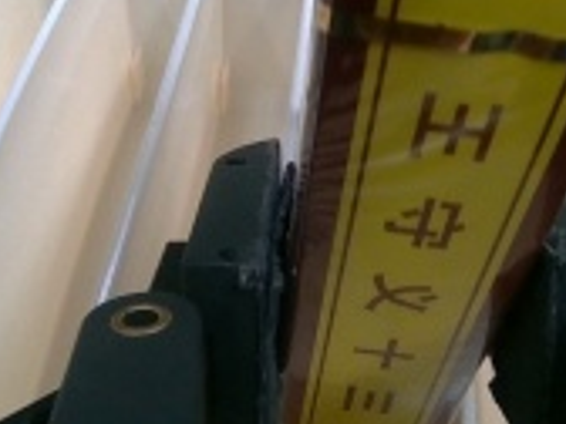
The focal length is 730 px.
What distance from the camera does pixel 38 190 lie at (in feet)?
0.49

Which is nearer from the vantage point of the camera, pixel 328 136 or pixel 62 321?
pixel 328 136

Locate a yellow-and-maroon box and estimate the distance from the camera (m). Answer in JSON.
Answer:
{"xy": [446, 196], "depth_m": 0.067}

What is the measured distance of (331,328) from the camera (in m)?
0.08

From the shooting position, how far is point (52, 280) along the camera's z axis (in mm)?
163

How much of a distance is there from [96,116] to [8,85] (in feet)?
0.07

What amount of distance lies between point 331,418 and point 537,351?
0.03m

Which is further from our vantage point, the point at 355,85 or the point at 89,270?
the point at 89,270

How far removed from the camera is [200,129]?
7.02 inches

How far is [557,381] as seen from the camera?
0.255 ft

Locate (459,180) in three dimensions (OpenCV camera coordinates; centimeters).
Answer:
(1.6, -0.3, 6.6)

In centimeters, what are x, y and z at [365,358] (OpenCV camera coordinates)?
(1.0, 1.7, 8.5)

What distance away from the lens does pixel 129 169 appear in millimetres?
198

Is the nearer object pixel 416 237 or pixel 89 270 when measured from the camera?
pixel 416 237

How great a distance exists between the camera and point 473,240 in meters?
0.07

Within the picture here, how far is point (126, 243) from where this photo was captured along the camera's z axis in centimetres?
10.2

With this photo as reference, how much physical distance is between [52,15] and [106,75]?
0.04 metres

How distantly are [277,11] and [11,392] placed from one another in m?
0.11
